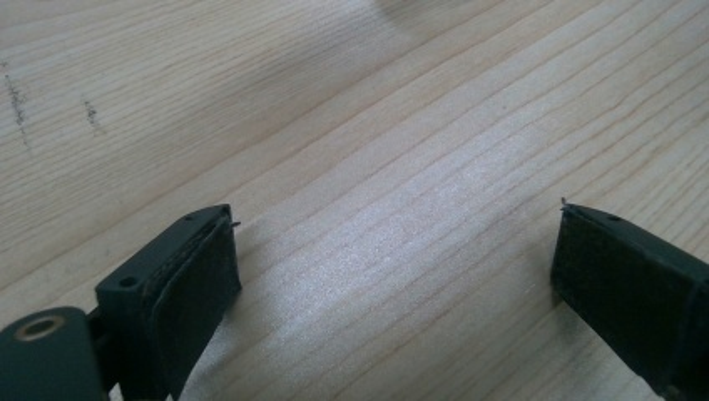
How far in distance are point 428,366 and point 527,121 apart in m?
0.081

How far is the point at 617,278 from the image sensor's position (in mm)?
70

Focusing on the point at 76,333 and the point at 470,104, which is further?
the point at 470,104

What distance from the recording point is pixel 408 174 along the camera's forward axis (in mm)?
109

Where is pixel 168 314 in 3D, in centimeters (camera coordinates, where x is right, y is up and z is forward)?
(-3.2, -2.0, 6.2)

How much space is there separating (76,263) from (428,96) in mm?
116

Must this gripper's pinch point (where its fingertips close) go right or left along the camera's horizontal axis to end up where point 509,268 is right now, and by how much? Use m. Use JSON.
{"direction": "right", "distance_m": 0.032}

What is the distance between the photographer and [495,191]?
10.7 cm

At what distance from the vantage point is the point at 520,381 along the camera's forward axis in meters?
0.088

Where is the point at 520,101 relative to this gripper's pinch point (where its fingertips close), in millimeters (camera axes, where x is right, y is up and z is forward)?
(45, 39, 6)

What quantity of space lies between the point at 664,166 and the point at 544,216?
0.043 m

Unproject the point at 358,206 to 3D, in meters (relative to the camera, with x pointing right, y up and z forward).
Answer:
(0.002, -0.002, 0.105)

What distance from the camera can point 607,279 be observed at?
0.236 feet

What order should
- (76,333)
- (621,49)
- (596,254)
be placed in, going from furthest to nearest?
1. (621,49)
2. (596,254)
3. (76,333)

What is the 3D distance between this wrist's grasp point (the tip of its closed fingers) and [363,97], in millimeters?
41

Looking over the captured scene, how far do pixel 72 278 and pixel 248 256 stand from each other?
0.048m

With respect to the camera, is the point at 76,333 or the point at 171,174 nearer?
the point at 76,333

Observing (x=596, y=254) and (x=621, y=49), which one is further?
(x=621, y=49)

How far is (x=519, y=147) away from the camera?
0.112 meters

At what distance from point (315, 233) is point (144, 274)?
49 mm

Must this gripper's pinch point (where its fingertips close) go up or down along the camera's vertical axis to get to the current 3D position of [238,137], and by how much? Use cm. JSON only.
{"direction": "up", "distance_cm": 2.6}

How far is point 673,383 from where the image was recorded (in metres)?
0.061

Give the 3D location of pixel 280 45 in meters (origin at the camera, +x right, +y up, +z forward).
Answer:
(-0.026, 0.055, 0.128)

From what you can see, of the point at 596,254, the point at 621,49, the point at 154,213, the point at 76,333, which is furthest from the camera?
the point at 621,49

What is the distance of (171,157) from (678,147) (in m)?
0.157

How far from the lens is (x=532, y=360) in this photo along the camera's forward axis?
90 mm

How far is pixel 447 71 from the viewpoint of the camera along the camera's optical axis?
0.404 feet
